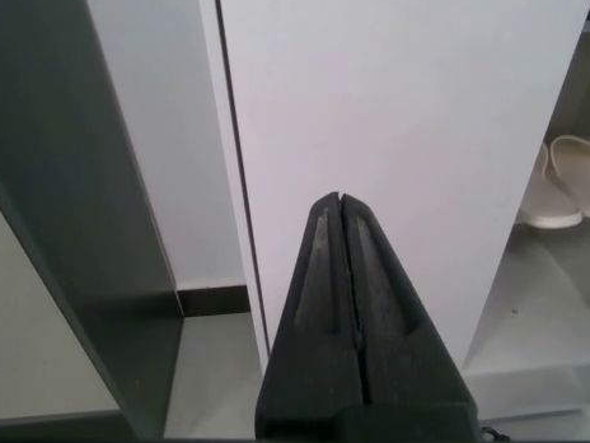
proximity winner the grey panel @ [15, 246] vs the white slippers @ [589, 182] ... The grey panel.
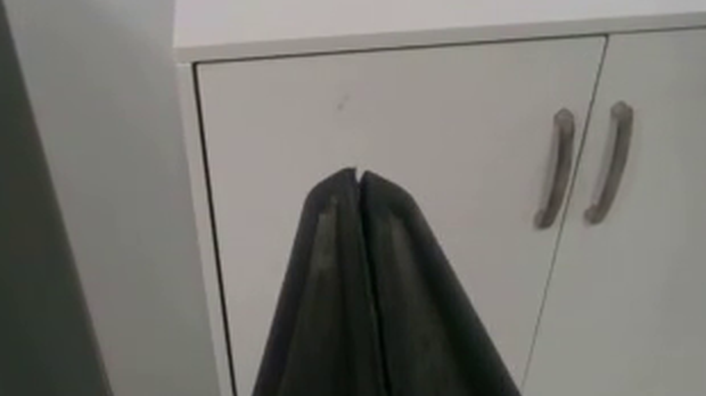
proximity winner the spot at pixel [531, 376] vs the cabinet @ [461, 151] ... The cabinet @ [461, 151].
